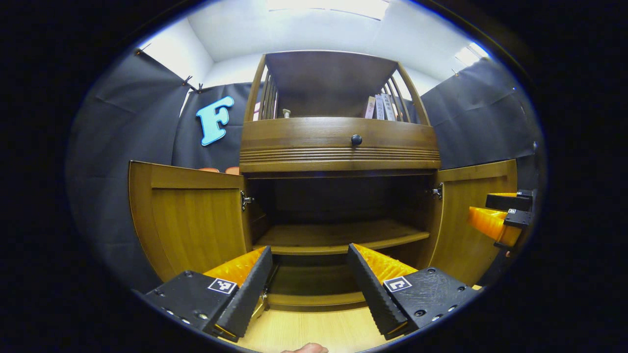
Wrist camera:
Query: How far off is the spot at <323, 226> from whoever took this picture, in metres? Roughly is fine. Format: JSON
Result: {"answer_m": 0.59}
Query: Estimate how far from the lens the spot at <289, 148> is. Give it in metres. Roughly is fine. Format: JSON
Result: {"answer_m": 0.34}
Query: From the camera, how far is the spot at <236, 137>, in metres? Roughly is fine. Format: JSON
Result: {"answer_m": 0.76}
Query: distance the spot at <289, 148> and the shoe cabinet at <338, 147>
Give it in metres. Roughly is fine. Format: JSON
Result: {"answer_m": 0.11}
